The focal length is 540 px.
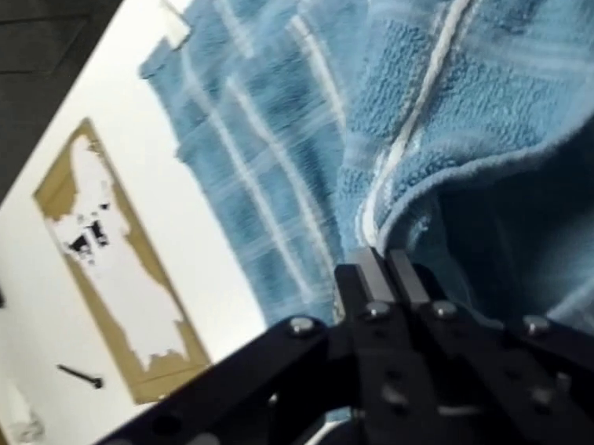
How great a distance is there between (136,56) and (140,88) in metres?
0.026

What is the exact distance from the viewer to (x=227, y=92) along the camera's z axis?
0.360 meters

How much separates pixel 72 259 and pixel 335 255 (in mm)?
428

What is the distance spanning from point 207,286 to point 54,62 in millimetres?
1725

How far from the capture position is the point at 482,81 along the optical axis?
18.8 centimetres

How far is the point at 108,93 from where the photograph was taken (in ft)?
1.574

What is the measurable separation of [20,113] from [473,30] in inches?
92.91

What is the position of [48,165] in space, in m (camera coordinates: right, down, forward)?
(-0.286, -0.066, 0.606)

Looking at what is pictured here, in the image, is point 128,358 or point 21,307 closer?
point 128,358

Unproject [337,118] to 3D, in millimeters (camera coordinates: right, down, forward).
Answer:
(23, -60, 310)

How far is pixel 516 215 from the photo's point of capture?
0.743 ft

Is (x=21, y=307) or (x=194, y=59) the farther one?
(x=21, y=307)

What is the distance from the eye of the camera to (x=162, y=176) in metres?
0.464

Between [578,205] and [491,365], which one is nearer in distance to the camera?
[491,365]

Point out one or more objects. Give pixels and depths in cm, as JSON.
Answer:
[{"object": "white table", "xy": [165, 197], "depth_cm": 47.3}, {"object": "blue checked terry towel", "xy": [487, 118], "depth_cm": 18.7}]

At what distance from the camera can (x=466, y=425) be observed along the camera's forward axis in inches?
3.62

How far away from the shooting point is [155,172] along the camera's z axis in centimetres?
47.0

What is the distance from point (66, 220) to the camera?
2.037 ft
